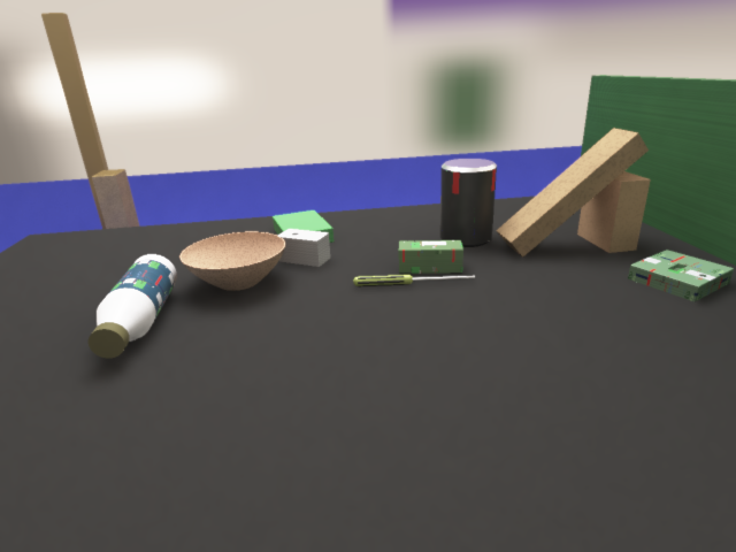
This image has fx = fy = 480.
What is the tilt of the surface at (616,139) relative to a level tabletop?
approximately 40°
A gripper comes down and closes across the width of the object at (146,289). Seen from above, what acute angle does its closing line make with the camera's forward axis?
approximately 83°
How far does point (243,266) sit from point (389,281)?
approximately 0.166m
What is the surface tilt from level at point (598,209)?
approximately 90°
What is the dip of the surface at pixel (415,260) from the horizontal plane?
approximately 90°
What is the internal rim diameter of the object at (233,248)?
approximately 0.120m
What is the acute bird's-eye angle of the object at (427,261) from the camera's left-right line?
approximately 5°
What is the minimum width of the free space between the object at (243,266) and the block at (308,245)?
approximately 0.014m
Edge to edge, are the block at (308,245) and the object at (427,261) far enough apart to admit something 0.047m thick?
yes
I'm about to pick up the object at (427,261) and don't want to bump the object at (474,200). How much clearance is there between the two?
approximately 0.054m
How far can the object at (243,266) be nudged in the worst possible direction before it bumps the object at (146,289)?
approximately 0.012m
